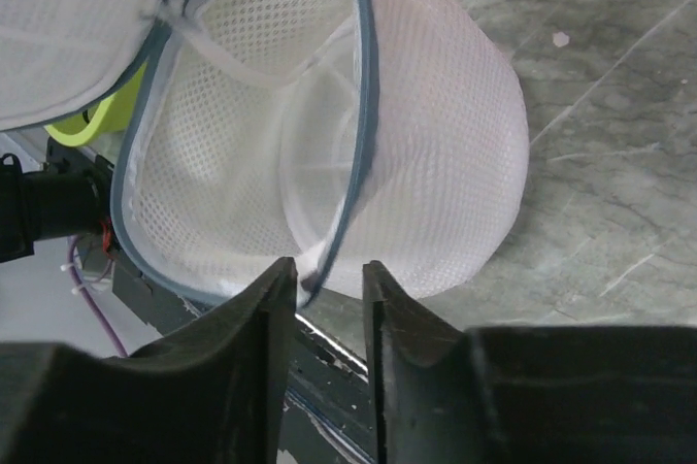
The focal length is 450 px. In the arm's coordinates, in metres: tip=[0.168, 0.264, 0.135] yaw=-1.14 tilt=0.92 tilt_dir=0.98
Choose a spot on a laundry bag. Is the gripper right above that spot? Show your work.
Laundry bag: pixel (327, 144)
Spot straight below the gripper: (330, 269)
Offset right in the picture ≈ -0.072 m
Offset up in the picture ≈ 0.044 m
Picture right, in the arm's axes = (cos(yaw), sin(yaw)) = (cos(-1.14), sin(-1.14)) = (0.418, -0.909)
Picture up, in the arm's axes = (-sin(yaw), cos(yaw)) = (0.909, 0.418)
Move = offset right × picture right + offset up × picture up = -0.072 × (0.418, -0.909) + 0.044 × (0.909, 0.418) = (0.010, 0.084) m
Goal = tip + move = (0.168, 0.264) + (0.010, 0.084) = (0.178, 0.348) m
Distance to move = √(0.010² + 0.084²) = 0.085 m
Lined up (within 0.02 m)? 0.085 ≥ 0.02, so no
